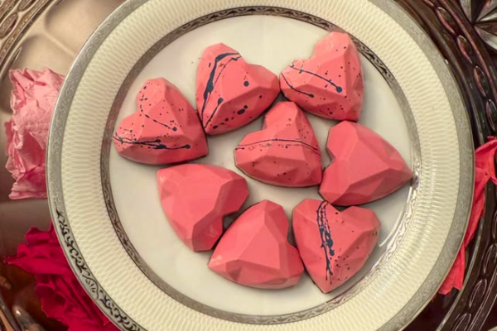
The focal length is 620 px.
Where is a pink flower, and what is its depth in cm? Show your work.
Position in the image: (30, 128)
Edges: (23, 198), (36, 72)
Apparent size = sqrt((36 - 23)^2 + (198 - 72)^2) = 127 px
Actual size ≈ 7.5 cm
Depth = focal length * actual size / apparent size = 620 * 7.5 / 127 = 36.6 cm
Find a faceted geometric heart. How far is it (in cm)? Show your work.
Position in the image: (258, 250)
Edges: (249, 208), (267, 288)
Apparent size = sqrt((267 - 249)^2 + (288 - 208)^2) = 82 px
Actual size ≈ 4.5 cm
Depth = focal length * actual size / apparent size = 620 * 4.5 / 82 = 34.0 cm
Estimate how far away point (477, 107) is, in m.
0.40
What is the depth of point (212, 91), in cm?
34.1
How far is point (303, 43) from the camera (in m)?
0.36
